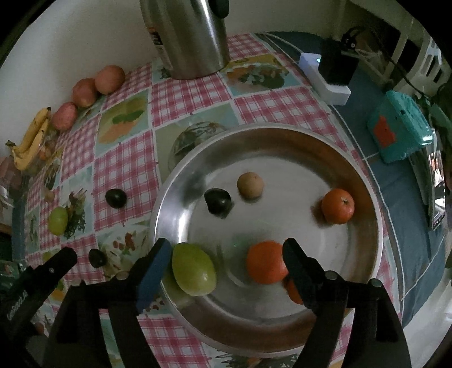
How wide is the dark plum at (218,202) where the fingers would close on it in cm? Approx. 2.5 centimeters
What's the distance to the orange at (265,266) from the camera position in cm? Approx. 13.1 centimeters
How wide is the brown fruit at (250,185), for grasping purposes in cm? Approx. 2.7 centimeters
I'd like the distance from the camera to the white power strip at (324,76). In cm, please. Approx. 18.0 centimeters
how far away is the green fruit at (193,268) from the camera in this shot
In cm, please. Approx. 13.7 centimeters
